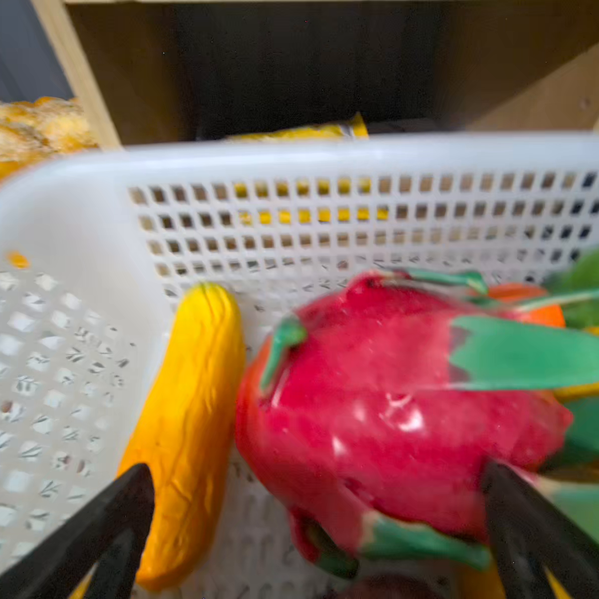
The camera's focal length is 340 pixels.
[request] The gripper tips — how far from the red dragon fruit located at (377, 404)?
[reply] About 0.027 metres from the red dragon fruit located at (377, 404).
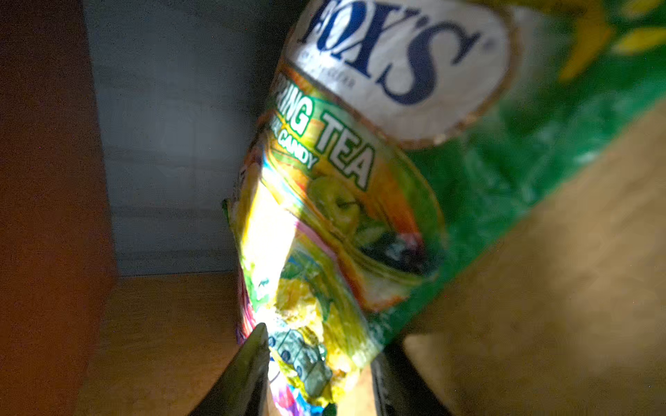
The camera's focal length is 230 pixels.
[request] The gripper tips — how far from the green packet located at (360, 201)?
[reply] About 0.058 metres from the green packet located at (360, 201).
